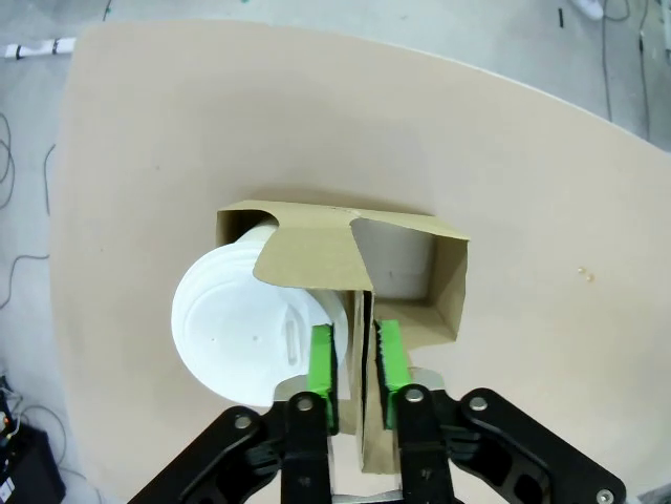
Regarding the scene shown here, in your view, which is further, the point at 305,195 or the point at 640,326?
the point at 640,326

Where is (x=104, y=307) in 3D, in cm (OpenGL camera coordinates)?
(-24.3, -5.2, -34.8)

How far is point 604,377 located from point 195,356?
0.508m

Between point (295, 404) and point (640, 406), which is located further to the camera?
point (640, 406)

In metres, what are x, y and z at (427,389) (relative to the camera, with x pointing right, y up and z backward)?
(0.028, -0.039, -0.107)

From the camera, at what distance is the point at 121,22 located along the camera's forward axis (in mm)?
290

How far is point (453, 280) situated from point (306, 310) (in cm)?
17.8

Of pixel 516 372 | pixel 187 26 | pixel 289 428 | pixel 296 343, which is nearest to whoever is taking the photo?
pixel 289 428

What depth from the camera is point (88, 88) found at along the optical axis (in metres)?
0.303

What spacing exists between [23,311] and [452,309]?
1823 mm

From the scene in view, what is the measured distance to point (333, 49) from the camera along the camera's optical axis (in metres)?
0.316

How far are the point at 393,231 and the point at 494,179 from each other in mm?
115

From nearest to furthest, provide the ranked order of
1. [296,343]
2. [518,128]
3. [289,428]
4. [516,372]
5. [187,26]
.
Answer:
[289,428], [296,343], [187,26], [518,128], [516,372]

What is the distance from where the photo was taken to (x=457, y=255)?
303 mm

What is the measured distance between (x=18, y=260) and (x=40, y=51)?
0.914 metres

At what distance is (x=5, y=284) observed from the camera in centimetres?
126.9

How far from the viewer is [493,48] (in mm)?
1102

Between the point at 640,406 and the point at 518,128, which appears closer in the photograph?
the point at 518,128

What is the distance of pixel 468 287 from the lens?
0.368 metres

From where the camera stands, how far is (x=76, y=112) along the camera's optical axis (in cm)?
30.7

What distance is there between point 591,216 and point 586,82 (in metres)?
1.188

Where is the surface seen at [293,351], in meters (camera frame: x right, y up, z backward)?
(-0.020, -0.044, -0.173)

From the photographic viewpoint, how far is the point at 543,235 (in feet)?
1.192
